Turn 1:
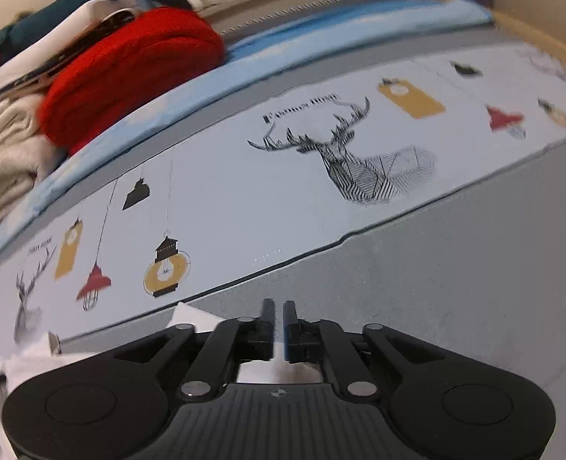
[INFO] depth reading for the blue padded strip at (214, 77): 57 centimeters
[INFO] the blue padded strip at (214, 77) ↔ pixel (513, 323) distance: 68 centimeters
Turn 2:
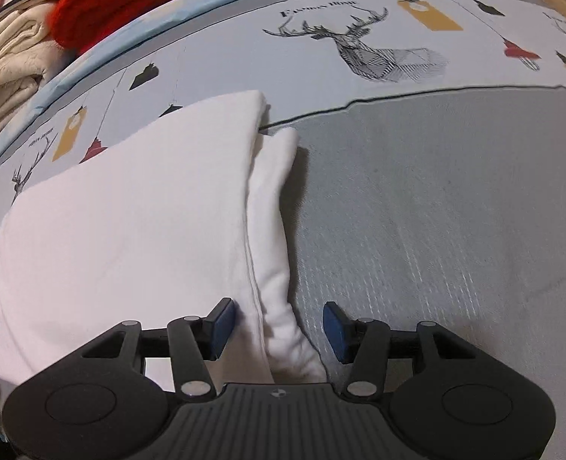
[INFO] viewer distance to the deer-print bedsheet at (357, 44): 27 centimeters
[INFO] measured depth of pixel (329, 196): 20 centimeters
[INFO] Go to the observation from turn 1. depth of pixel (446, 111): 31 centimeters
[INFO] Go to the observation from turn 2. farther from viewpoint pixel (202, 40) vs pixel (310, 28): pixel (202, 40)
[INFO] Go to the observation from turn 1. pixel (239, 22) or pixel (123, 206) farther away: pixel (239, 22)
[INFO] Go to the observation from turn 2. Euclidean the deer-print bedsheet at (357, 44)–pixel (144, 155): 27 centimeters
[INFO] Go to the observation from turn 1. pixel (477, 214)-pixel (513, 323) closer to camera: pixel (513, 323)
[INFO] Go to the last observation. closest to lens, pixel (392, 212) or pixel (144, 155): pixel (392, 212)
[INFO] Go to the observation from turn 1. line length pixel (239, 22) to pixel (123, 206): 96 centimeters
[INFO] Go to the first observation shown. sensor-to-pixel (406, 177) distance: 27 centimeters
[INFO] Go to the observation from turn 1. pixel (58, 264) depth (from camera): 38 centimeters
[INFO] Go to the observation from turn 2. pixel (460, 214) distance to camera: 17 centimeters
